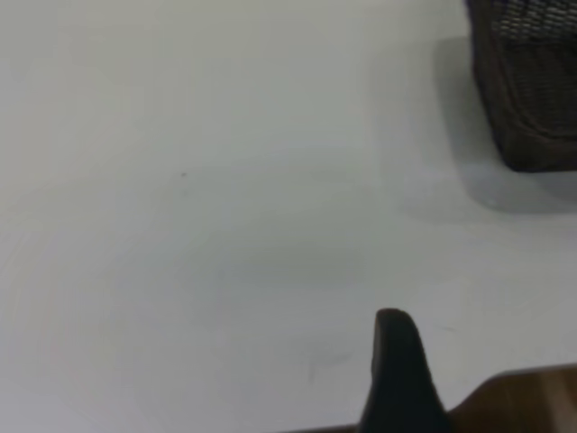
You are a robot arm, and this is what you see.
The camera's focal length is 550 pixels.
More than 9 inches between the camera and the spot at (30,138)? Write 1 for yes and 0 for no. 1
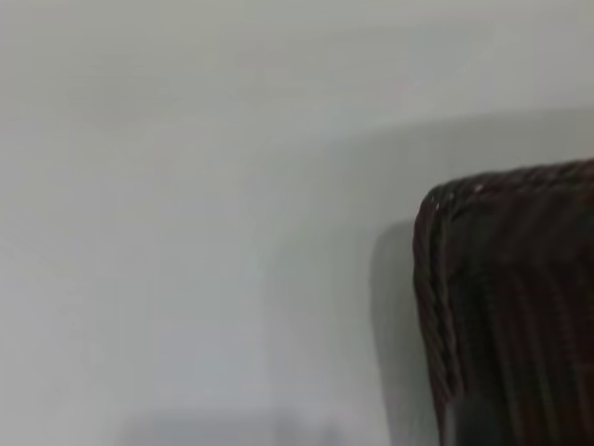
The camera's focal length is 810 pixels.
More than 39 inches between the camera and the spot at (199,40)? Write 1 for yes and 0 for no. 0
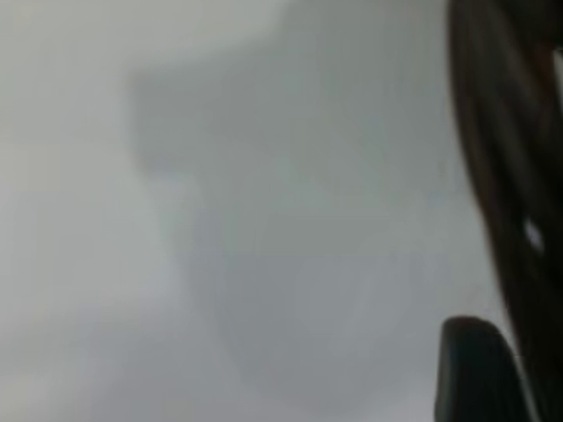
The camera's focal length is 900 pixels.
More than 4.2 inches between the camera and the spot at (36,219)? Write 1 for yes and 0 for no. 1
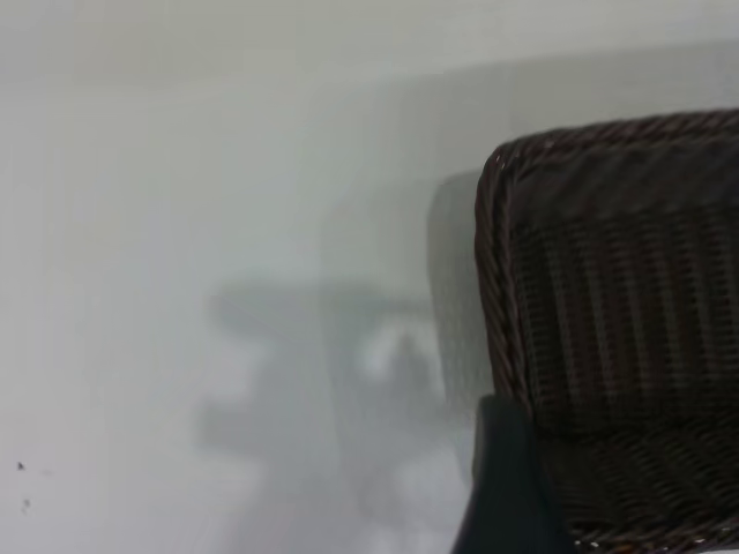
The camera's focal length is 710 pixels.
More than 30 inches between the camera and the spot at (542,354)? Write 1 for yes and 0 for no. 0
